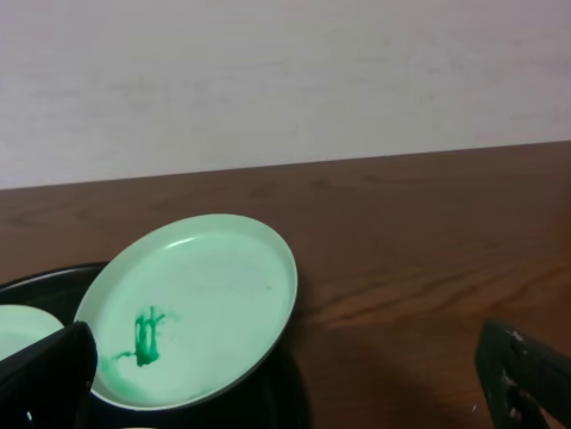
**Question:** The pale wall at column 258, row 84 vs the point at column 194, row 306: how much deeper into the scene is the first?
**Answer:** 23.5 cm

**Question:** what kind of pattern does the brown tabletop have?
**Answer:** wood grain

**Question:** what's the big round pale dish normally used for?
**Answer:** serving or eating food

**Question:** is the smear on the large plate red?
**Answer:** No, the smear on the large plate is green.

